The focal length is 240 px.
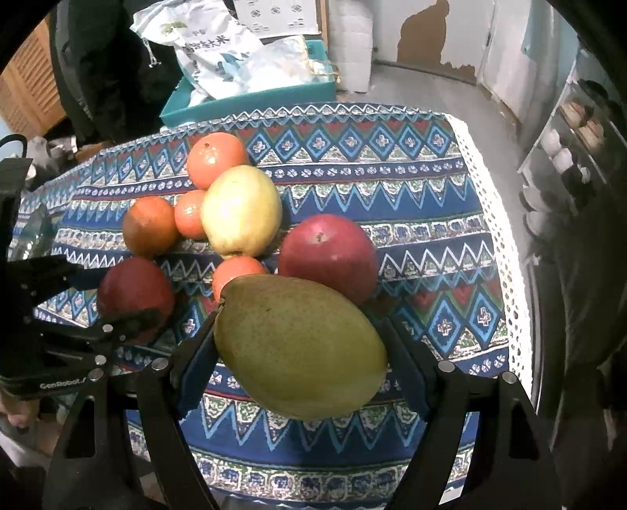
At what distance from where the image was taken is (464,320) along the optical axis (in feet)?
0.52

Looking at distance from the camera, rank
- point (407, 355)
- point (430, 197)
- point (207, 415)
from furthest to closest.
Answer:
1. point (430, 197)
2. point (207, 415)
3. point (407, 355)

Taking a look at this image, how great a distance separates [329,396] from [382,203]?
189mm

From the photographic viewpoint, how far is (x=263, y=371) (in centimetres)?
7.6

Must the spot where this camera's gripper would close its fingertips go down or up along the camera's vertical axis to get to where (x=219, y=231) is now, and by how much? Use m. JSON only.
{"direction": "up", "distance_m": 0.053}

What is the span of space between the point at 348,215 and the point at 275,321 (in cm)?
16.3

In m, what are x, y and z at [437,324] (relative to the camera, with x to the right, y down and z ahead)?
(0.106, 0.056, 0.164)

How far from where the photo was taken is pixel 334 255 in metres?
0.14

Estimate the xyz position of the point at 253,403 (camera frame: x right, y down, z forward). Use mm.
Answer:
(-37, 112, 153)

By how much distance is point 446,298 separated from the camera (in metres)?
0.17

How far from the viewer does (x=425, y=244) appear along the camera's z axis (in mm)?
190

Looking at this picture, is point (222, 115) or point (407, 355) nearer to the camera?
point (407, 355)

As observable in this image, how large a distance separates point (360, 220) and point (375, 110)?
6.14 inches

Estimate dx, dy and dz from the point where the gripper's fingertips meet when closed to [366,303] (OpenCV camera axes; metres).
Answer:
(0.050, 0.003, 0.056)

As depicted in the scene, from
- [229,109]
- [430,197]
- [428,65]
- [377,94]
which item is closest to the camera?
[430,197]

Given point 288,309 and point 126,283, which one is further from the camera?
point 126,283

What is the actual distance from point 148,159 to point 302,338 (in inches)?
13.53

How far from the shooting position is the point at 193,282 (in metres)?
0.21

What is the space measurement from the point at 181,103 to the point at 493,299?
64.4cm

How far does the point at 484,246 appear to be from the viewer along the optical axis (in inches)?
6.69

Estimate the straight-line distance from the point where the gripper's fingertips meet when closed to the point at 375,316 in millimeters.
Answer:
76

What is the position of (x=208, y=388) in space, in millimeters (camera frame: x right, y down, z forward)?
(-74, 106, 159)

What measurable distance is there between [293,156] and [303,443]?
0.27 m

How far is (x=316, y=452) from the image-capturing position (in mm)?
127

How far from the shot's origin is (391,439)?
0.13 meters

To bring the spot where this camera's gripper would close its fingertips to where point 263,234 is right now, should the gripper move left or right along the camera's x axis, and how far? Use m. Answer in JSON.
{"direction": "left", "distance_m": 0.032}

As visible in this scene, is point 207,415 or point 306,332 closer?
point 306,332
